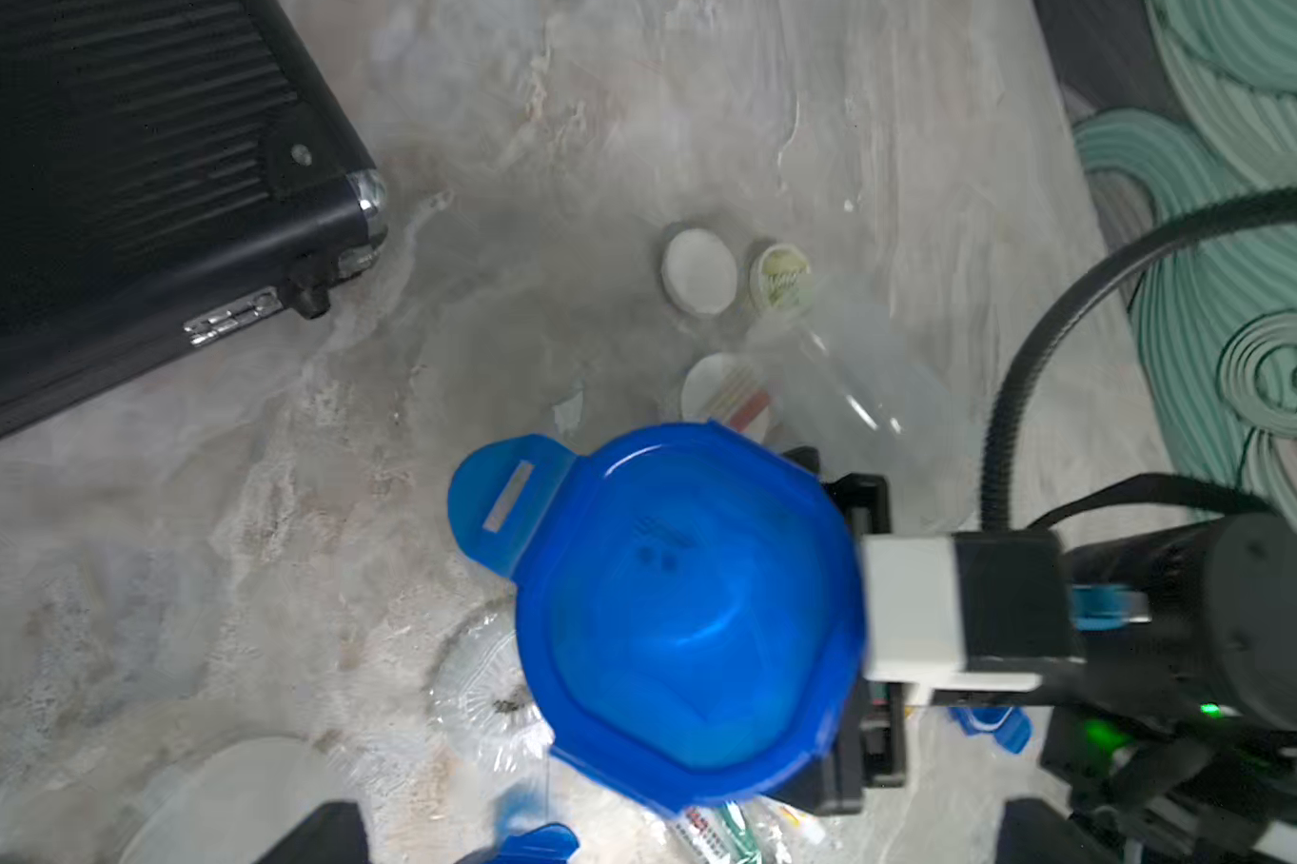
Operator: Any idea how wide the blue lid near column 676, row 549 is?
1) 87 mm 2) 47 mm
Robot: 1)
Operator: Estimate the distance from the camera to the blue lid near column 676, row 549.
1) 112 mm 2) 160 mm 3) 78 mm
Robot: 2)
